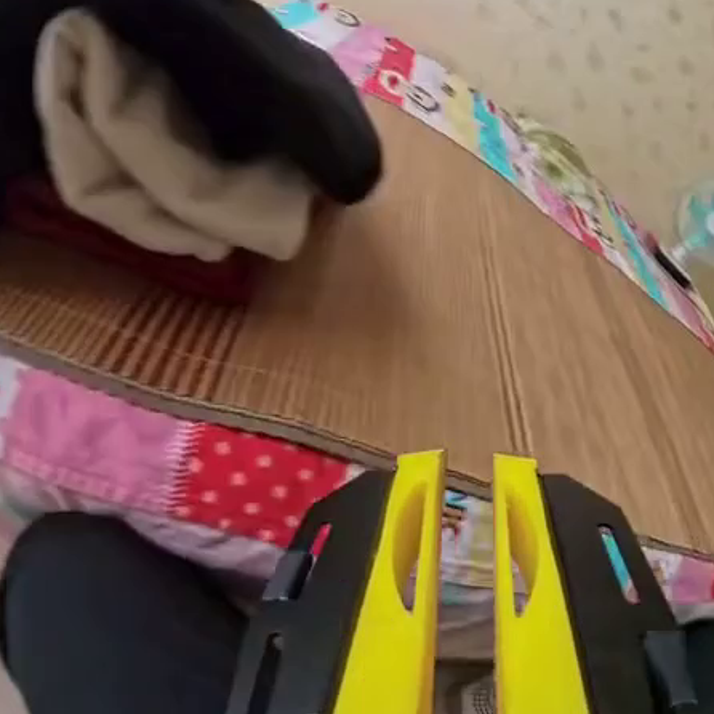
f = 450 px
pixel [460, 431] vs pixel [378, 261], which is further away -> pixel [378, 261]
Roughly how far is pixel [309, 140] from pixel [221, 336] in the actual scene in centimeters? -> 16.2 cm
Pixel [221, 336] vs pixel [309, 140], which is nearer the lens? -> pixel [309, 140]
